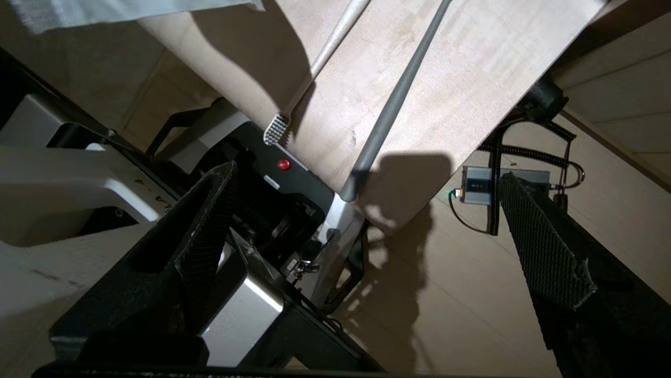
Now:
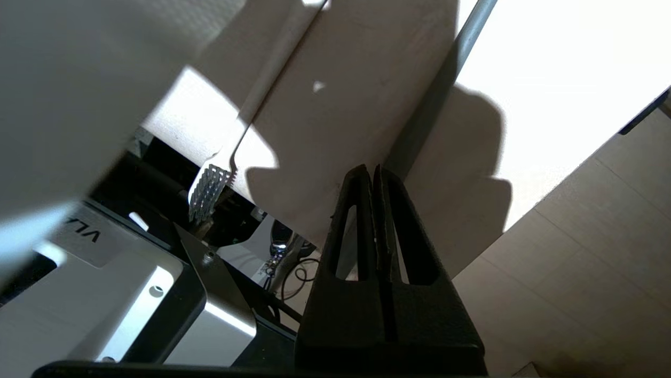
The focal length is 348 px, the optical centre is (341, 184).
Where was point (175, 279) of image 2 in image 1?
[226, 253]
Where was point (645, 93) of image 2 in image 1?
[526, 76]
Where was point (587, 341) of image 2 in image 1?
out of view
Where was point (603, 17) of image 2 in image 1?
[495, 37]
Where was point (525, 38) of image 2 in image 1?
[455, 47]
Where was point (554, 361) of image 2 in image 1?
out of view
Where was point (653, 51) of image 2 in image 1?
[525, 54]
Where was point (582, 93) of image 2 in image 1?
[490, 76]
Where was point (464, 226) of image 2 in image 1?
[430, 159]
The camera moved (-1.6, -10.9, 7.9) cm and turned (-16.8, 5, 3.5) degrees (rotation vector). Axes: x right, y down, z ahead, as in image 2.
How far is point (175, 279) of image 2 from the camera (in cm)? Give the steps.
In image 1: (226, 253)
Lens distortion: small
With the camera's turn undone = (226, 253) rotated by (16.8, -5, -3.5) degrees = (195, 158)
Shift in y = 158 - 279 = -121 px
Pixels from centre = 158 - 184 = -26 px
Depth = (focal length * move down - pixels from centre * move ahead) / shift = (348 * (-10.9) - (-26) * 7.9) / (-121) = (-3793.2 - (-205.4)) / (-121) = -3587.8 / (-121) = 29.7 cm
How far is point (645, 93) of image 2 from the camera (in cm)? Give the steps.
In image 1: (526, 76)
Lens distortion: small
With the camera's turn undone = (526, 76) rotated by (16.8, -5, -3.5) degrees = (502, -55)
Shift in y = -55 - 93 = -148 px
Pixels from centre = -55 - 184 = -239 px
Depth = (focal length * move down - pixels from centre * move ahead) / shift = (348 * (-10.9) - (-239) * 7.9) / (-148) = (-3793.2 - (-1888.1)) / (-148) = -1905.1 / (-148) = 12.9 cm
